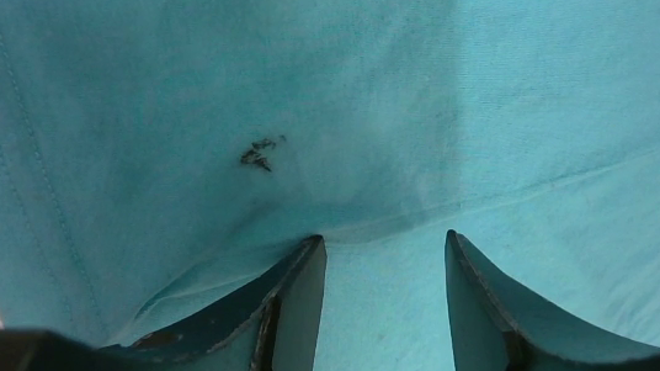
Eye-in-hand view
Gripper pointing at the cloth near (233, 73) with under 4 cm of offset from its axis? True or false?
False.
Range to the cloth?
12.0 cm.
